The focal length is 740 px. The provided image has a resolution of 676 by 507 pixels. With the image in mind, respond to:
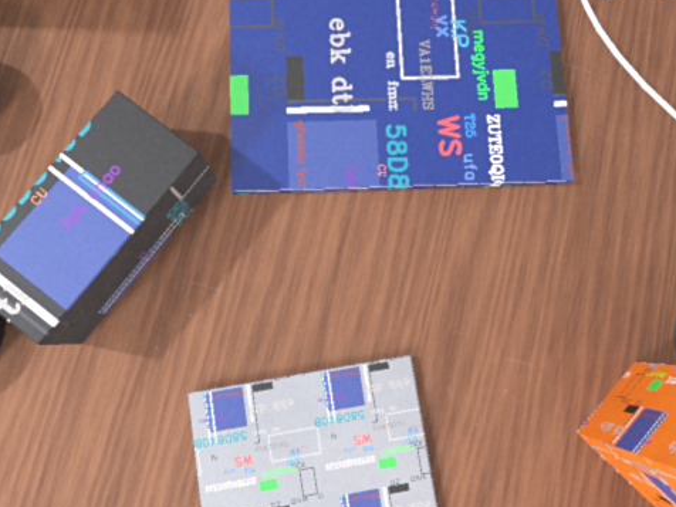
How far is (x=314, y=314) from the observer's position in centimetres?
48.0

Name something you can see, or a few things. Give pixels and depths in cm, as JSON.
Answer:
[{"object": "box", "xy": [88, 225], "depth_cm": 40.8}]

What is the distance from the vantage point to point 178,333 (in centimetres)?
47.6

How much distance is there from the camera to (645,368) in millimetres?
458

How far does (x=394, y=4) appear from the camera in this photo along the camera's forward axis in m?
0.49

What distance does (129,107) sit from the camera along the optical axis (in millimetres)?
416
